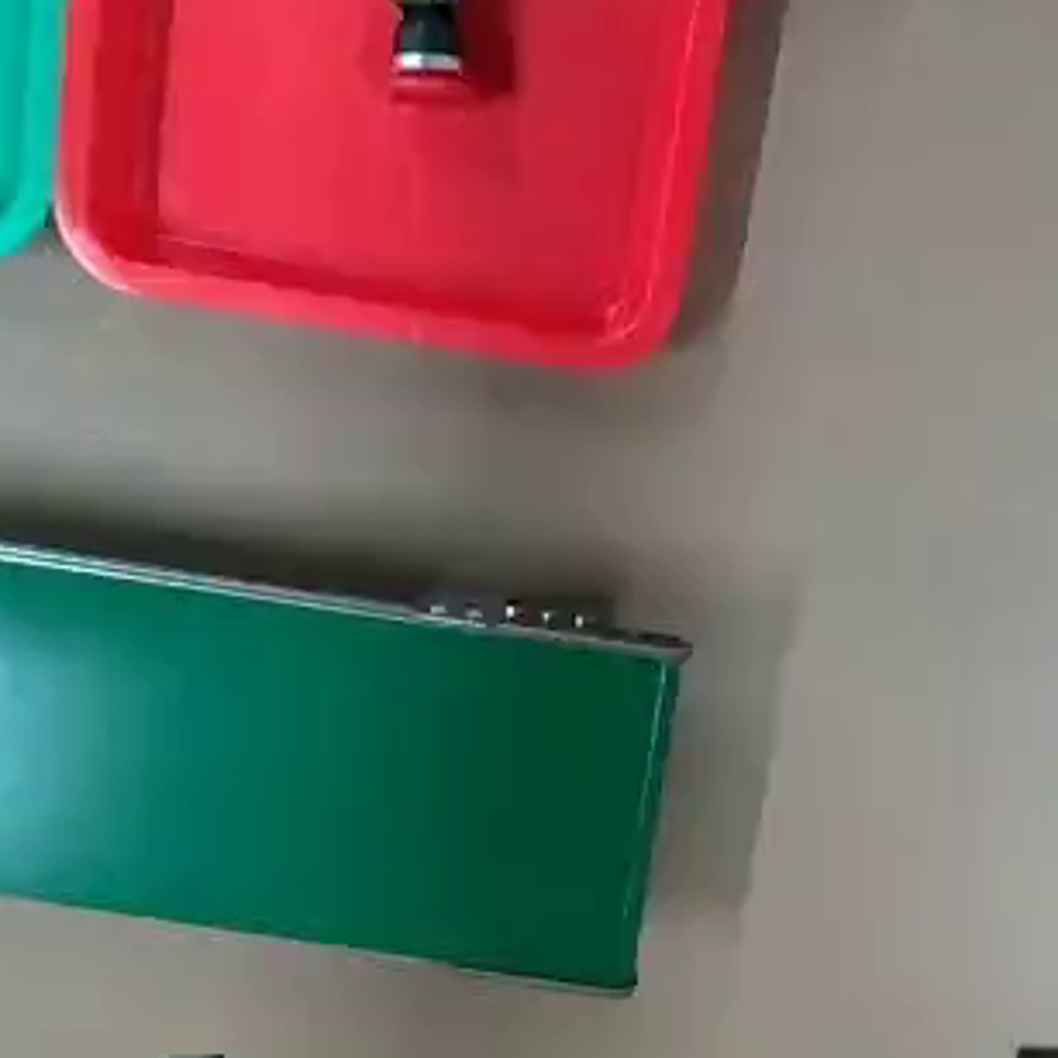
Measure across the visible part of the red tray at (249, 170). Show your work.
Physical size: about 26.1 cm
Edges: (73, 22), (719, 65)
Apparent size = sqrt((719 - 73)^2 + (65 - 22)^2) = 647 px
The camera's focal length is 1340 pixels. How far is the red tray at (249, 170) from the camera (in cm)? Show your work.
Depth = focal length * physical size / apparent size = 1340 * 26.1 / 647 = 54.1 cm
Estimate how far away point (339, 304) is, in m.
0.559
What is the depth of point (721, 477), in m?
0.606
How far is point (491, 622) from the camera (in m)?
0.550
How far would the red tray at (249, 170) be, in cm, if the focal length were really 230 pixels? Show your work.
Depth = focal length * physical size / apparent size = 230 * 26.1 / 647 = 9.3 cm
